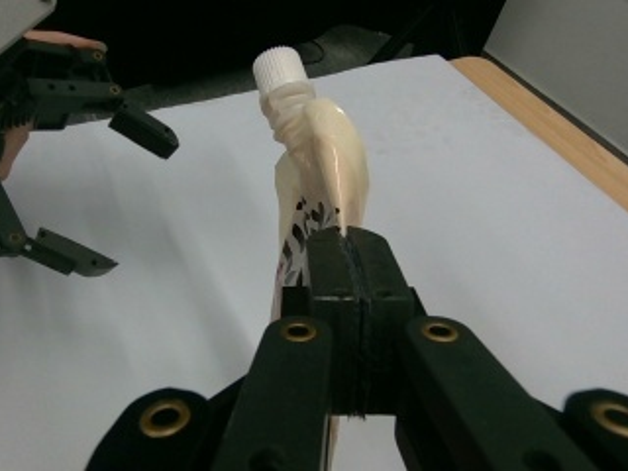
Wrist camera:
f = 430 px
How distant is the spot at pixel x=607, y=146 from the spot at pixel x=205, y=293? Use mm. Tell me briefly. Estimated: 1488 millimetres.
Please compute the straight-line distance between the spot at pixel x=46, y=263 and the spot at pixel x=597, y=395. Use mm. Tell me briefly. ~229 millimetres
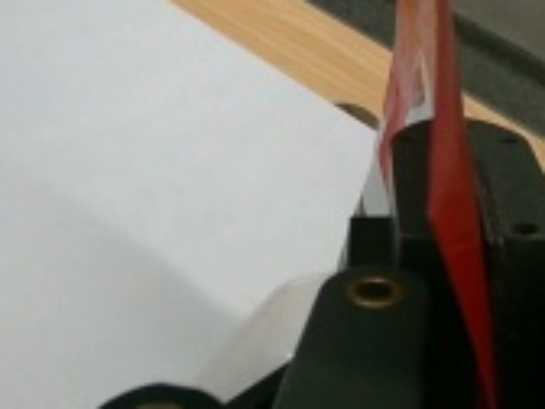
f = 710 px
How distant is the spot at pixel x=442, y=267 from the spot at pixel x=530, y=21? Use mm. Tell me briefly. Estimated: 1536 millimetres.
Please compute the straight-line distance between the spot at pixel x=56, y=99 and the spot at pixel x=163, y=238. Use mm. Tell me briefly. ~112 millimetres
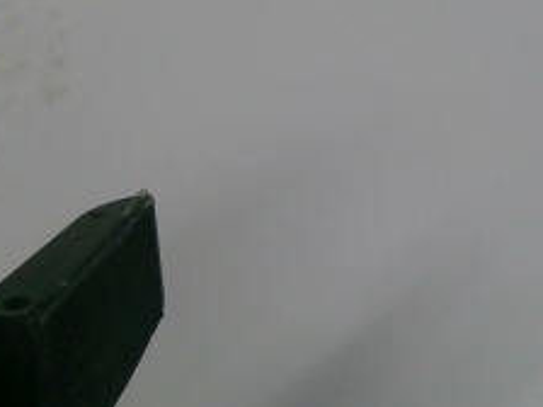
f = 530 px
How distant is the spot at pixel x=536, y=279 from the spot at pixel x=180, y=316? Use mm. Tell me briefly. Estimated: 113 millimetres.
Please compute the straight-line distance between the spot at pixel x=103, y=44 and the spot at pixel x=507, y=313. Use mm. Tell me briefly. ~221 millimetres
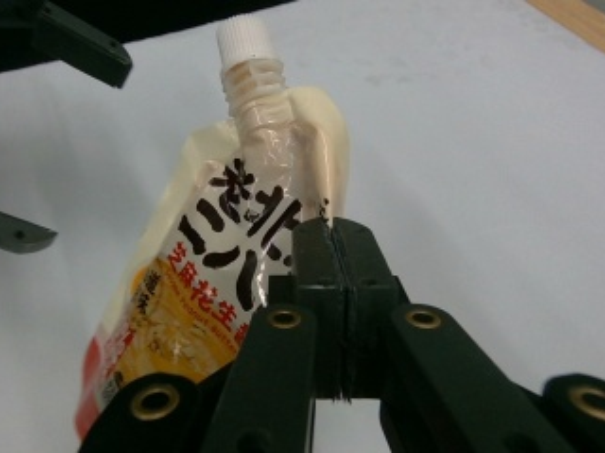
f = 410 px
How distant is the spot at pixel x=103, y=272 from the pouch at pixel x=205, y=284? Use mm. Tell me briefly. Estimated: 117 millimetres.
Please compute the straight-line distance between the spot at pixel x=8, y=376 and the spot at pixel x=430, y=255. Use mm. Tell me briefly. ~210 millimetres
